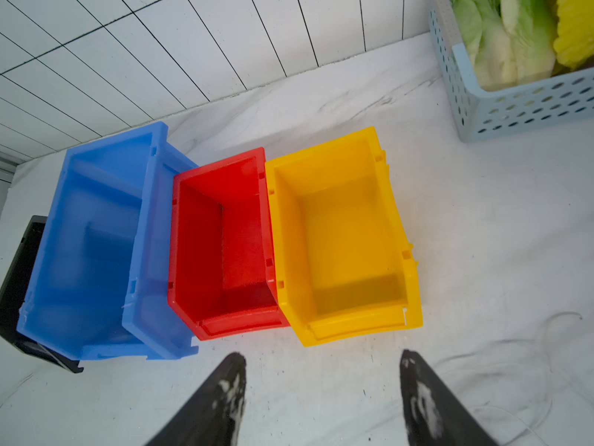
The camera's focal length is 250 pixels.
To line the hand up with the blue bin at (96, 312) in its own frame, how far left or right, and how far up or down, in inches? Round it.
In the gripper's frame, pointing the fingers straight at the blue bin at (96, 312) calls for a shift of 11 inches to the left and 6 inches down.
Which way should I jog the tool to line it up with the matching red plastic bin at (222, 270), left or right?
Left for the matching red plastic bin at (222, 270).
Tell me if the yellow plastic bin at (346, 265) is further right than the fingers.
yes
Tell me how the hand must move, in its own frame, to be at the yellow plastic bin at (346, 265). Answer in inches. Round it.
In the end effector's own frame, reaching the yellow plastic bin at (346, 265) takes a move of 1 inch to the right, 3 inches down and 7 inches forward.
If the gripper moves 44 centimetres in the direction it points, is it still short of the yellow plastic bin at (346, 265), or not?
no
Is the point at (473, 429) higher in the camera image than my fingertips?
No.
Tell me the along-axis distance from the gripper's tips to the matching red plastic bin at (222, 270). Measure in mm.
Around 209 millimetres to go.
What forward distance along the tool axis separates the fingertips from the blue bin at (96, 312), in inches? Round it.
About 7 inches along the axis.
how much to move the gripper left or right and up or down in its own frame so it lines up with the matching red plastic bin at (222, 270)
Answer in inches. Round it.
Move 5 inches to the left and 4 inches down.
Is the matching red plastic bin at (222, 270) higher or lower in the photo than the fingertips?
The matching red plastic bin at (222, 270) is higher in the photo.
